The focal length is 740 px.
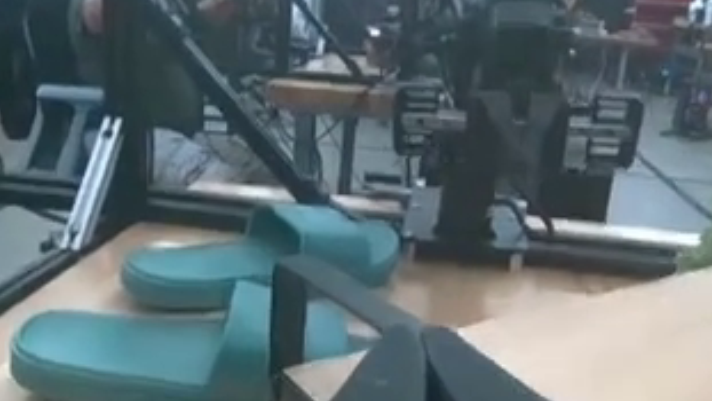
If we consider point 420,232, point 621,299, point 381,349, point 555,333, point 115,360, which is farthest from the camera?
point 420,232

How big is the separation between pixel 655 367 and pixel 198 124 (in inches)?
26.45

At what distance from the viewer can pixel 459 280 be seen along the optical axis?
0.70m

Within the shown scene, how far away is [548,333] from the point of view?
0.25 meters

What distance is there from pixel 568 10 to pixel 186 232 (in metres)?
0.44

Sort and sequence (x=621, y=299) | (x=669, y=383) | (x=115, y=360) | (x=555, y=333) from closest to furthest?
1. (x=669, y=383)
2. (x=555, y=333)
3. (x=621, y=299)
4. (x=115, y=360)

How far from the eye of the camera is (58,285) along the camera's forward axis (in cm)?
63.1

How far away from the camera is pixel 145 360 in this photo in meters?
0.45

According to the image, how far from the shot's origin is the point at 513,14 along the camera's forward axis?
1.986 ft

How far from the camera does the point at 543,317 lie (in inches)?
10.60

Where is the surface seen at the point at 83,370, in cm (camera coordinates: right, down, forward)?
(-16.1, 10.0, 42.6)

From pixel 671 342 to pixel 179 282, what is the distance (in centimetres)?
41.7

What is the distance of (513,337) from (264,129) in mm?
573

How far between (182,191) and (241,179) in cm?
7.1

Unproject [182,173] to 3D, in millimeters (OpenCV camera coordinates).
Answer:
(-198, -30, 843)

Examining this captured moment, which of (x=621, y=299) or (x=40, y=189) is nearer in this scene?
(x=621, y=299)

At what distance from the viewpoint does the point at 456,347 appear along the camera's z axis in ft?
0.31

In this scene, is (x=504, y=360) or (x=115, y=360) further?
(x=115, y=360)

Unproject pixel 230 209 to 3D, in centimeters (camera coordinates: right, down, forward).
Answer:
(-13.9, 1.1, 81.4)

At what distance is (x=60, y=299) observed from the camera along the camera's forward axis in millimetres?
600

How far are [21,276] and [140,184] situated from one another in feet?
0.70

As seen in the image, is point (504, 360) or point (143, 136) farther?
point (143, 136)

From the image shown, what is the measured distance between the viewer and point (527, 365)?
0.737ft
